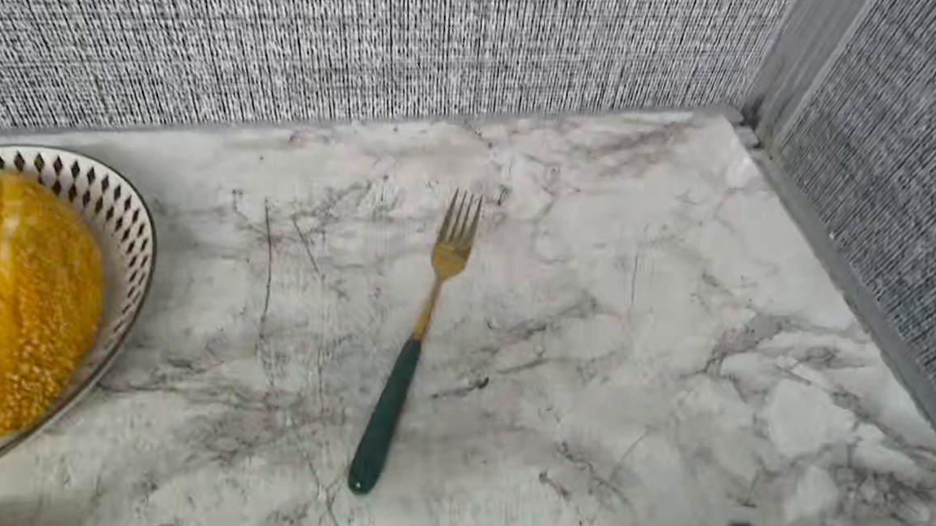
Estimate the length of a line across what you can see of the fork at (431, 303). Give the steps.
Actual size: about 20.7 cm
Opposite edges: (359, 494), (472, 196)
Apparent size = sqrt((472 - 359)^2 + (494 - 196)^2) = 319 px
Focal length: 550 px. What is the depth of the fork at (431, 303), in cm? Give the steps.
Distance = focal length * actual size / apparent size = 550 * 20.7 / 319 = 35.7 cm
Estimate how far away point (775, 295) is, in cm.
37.5
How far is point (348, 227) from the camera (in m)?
0.38
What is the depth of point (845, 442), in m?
0.31
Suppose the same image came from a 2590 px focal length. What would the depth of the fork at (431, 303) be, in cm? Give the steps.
Distance = focal length * actual size / apparent size = 2590 * 20.7 / 319 = 168.1 cm
